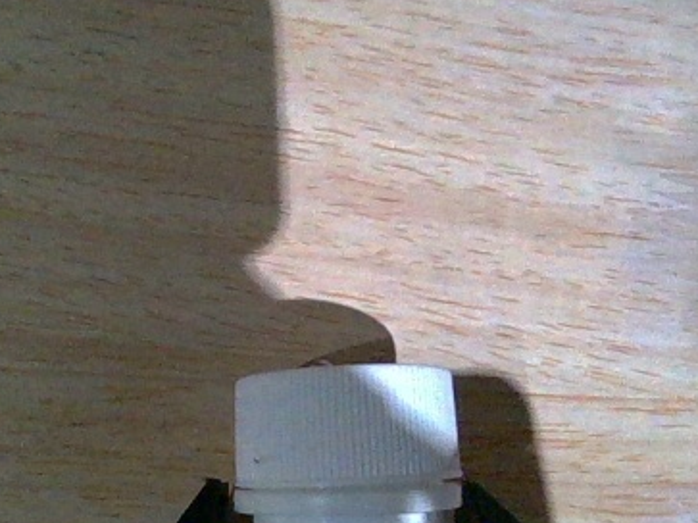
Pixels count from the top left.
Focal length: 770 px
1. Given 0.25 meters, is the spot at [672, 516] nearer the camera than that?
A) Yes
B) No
A
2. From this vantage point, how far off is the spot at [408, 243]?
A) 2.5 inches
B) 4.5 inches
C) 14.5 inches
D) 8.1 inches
B
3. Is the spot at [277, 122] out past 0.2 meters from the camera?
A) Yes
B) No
B
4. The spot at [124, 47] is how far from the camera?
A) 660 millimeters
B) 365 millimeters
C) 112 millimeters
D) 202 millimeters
C
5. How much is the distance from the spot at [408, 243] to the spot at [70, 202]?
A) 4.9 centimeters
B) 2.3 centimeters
A
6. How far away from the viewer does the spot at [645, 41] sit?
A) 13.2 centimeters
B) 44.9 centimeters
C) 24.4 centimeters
A
